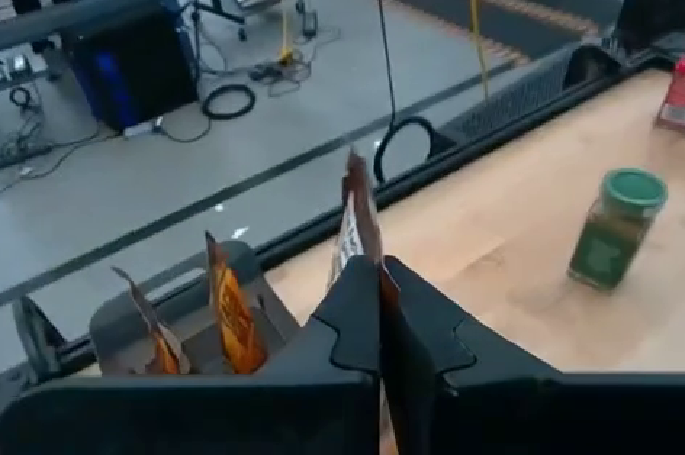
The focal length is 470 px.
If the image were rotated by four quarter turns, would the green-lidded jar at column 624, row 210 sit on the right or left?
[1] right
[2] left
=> 1
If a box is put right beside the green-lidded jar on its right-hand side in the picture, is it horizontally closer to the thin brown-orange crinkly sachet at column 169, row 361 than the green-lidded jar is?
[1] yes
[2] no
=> 2
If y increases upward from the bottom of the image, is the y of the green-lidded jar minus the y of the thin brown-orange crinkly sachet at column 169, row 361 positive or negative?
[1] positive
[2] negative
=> 1
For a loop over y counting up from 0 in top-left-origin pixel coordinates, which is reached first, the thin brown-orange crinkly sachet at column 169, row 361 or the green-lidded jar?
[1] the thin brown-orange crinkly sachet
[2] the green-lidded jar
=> 2
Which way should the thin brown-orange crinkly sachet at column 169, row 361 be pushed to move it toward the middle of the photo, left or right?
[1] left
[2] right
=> 2
